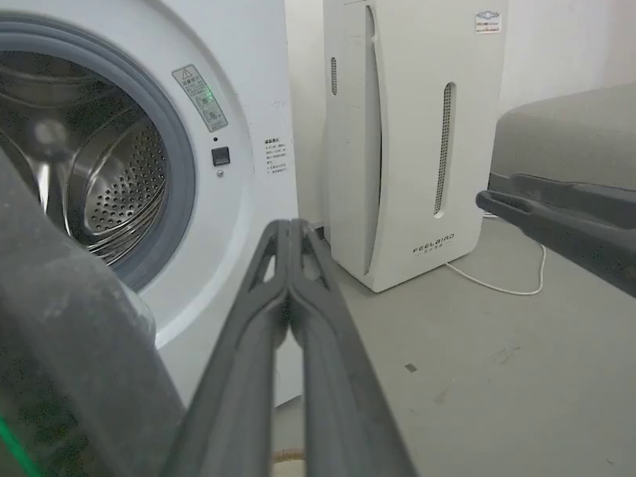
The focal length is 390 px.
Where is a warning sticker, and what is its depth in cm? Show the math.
Pixel: (186, 74)
Edges: (182, 67), (221, 127)
Size in pixels = sqrt((221 - 182)**2 + (127 - 67)**2) = 72 px
True size ~ 7.9 cm
Distance from the camera = focal length * true size / size in pixels = 390 * 7.9 / 72 = 42.8 cm
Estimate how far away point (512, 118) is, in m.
1.303
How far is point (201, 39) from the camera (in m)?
0.410
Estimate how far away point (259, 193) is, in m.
0.505
